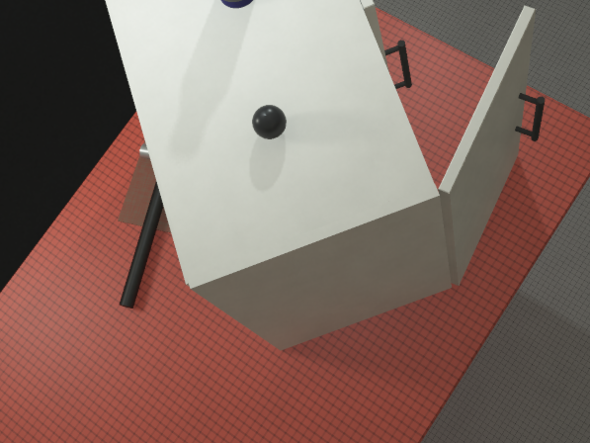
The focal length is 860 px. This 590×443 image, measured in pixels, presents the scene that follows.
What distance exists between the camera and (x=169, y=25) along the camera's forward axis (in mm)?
1086

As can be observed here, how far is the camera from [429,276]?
1278mm

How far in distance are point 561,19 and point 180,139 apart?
4.696ft

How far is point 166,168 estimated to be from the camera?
3.374ft

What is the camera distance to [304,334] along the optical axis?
137.1 centimetres

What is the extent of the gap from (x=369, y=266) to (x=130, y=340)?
0.538m

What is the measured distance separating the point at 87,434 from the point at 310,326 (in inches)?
17.01

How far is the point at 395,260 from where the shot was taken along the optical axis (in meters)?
1.140

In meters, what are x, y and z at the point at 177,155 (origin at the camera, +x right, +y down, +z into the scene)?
(-0.140, -0.078, 1.030)

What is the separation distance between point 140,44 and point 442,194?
42.5 centimetres

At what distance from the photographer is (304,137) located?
1.004 m

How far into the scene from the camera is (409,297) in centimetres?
136.2

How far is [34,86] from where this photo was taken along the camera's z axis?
185.1 cm

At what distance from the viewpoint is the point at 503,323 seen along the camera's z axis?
1.956m

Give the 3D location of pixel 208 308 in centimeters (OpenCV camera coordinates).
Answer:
(-14.8, 14.7, 147.1)

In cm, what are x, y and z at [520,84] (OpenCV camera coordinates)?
(29.7, -18.0, 112.4)

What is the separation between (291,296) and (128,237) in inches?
19.64

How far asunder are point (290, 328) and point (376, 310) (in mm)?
156
